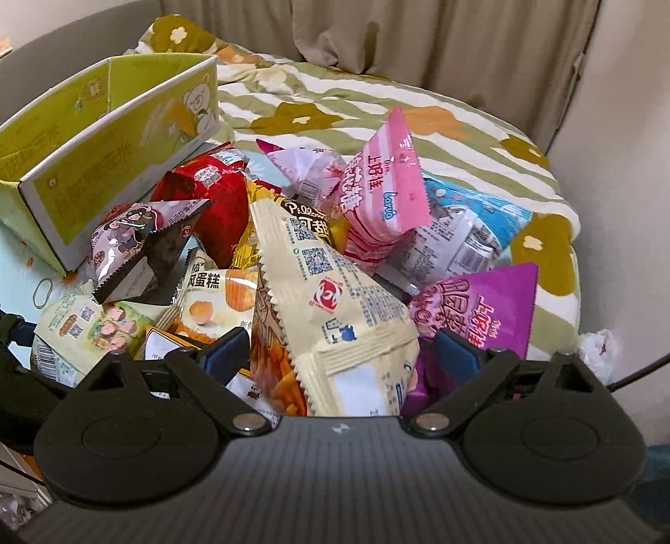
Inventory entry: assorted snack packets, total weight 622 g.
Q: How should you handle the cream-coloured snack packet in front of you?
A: I should grip it gently by a sealed edge so that I don't crush the contents or burst the packet.
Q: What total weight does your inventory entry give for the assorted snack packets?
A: The entry gives a total weight of 622 g.
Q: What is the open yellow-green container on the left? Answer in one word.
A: Box
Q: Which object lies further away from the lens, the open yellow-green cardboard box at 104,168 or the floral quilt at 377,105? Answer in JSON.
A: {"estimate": "floral quilt"}
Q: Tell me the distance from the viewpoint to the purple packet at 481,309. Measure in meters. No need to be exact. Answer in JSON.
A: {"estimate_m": 0.17}
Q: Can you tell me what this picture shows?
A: It shows a pile of colourful snack packets in front of my black gripper, with an open yellow-green box on the left and a floral, striped bed cover and a curtain behind.
